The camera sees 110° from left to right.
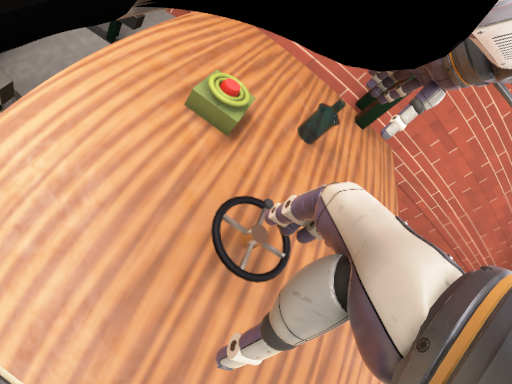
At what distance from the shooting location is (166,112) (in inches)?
23.52

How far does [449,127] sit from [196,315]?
61.29 inches

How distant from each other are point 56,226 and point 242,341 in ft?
1.314

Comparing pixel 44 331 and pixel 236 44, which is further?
pixel 236 44

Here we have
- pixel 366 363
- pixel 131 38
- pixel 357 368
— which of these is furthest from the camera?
pixel 131 38

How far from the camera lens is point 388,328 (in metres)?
0.062

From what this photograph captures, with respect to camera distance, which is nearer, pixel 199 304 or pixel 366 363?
pixel 366 363

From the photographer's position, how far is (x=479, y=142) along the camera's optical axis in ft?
3.862

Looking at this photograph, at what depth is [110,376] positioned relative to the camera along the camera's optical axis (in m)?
0.298

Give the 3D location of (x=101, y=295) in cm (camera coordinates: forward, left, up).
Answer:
(35.4, 24.7, -16.6)

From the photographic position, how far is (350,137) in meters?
1.083

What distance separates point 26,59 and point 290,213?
1.054 metres

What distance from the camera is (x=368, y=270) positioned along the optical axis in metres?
0.078

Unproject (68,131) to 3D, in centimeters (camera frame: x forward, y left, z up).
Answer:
(43.5, 37.8, 12.2)

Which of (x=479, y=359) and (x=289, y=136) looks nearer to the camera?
(x=479, y=359)

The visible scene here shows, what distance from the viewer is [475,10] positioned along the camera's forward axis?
11 mm

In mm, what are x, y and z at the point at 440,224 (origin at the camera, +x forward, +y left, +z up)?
(1708, -1428, -252)

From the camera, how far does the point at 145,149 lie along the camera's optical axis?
20.56 inches

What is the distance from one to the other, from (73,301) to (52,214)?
0.151m

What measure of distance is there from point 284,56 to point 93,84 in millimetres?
883

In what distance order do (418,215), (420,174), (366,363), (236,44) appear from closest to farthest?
1. (366,363)
2. (236,44)
3. (420,174)
4. (418,215)

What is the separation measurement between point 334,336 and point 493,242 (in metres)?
2.118

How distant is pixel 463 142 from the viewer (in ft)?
4.028
